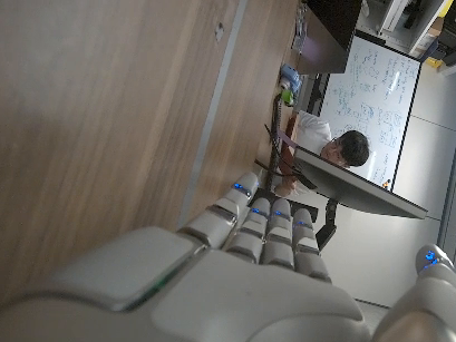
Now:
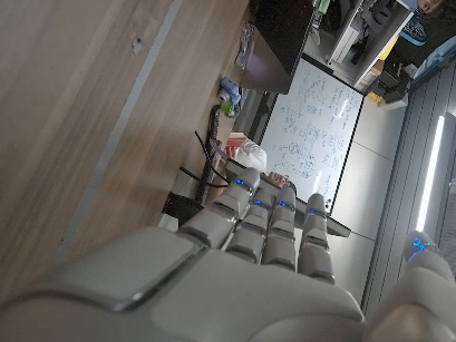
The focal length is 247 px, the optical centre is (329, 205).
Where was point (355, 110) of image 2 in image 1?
[411, 81]
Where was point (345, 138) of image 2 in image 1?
[402, 113]
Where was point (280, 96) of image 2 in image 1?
[332, 77]
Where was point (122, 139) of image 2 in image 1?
[211, 135]
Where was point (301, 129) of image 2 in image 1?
[355, 110]
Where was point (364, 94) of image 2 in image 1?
[420, 60]
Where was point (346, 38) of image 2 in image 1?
[398, 1]
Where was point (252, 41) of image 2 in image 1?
[305, 22]
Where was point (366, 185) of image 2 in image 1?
[427, 161]
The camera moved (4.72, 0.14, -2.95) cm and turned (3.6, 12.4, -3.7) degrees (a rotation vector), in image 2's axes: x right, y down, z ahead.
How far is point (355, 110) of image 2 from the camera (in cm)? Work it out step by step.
Same point in image 1: (411, 81)
Lens distortion: small, but non-square pixels can throw off triangulation
Estimated depth ~ 239.4 cm
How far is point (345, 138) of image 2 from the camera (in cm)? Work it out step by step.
Same point in image 1: (402, 113)
Lens distortion: small, but non-square pixels can throw off triangulation
Estimated depth ~ 234.0 cm
